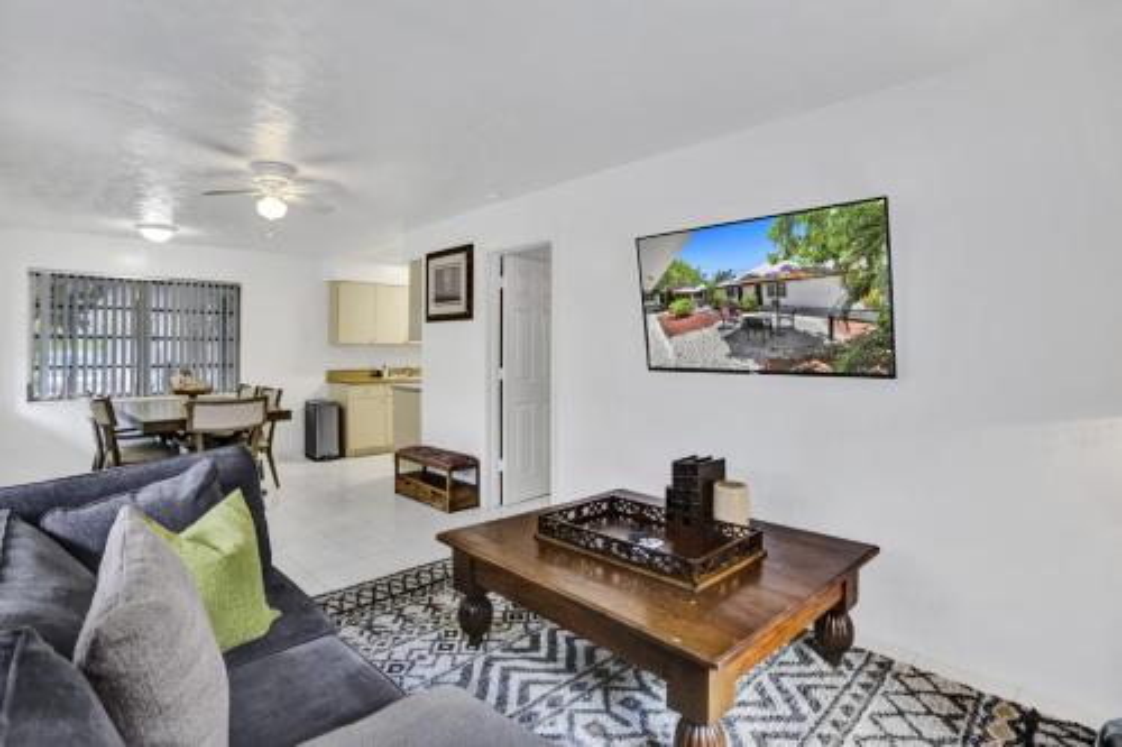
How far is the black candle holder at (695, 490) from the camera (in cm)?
232.4
